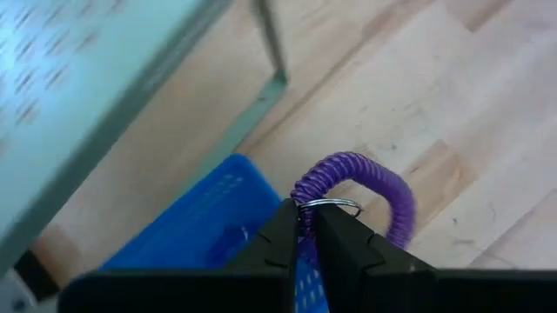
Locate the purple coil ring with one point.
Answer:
(361, 184)

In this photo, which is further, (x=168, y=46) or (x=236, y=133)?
(x=236, y=133)

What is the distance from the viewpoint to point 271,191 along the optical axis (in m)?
0.184

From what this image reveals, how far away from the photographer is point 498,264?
218mm

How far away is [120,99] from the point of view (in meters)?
0.091

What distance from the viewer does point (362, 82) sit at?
235 millimetres

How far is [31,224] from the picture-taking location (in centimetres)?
9.7

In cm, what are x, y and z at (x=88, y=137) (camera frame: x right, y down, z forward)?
(-6.3, -0.7, 9.2)

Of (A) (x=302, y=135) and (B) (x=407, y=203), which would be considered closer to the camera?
(B) (x=407, y=203)

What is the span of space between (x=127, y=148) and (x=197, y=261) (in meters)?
0.117

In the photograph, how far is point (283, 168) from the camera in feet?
0.776

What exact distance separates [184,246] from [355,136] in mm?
166

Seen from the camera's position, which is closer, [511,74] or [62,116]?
[62,116]

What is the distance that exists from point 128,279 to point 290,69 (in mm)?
227

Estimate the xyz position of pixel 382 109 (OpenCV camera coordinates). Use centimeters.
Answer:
(8.4, -4.1, 23.2)

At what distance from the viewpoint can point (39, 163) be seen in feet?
0.302

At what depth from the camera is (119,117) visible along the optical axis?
95 mm

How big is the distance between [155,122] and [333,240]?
21.9 cm
